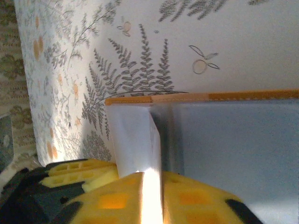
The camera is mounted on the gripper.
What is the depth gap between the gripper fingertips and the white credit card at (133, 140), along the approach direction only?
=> 4.7 centimetres
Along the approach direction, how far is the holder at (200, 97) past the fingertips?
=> 2.3 centimetres
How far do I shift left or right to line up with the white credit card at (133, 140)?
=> 1.4 centimetres left
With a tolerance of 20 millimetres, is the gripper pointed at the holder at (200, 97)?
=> no
